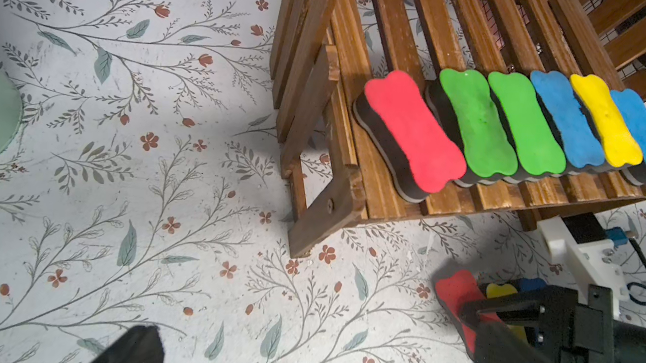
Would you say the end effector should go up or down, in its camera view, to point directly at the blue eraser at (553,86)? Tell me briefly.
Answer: Up, in the image.
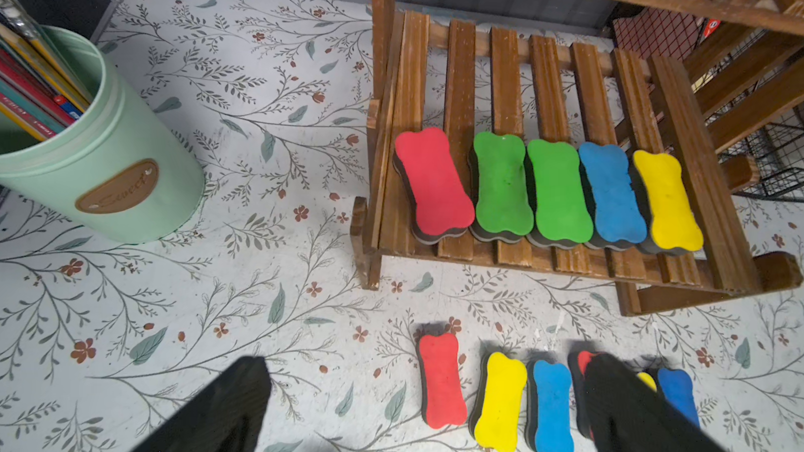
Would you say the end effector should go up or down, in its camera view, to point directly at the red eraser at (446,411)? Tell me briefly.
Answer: Down, in the image.
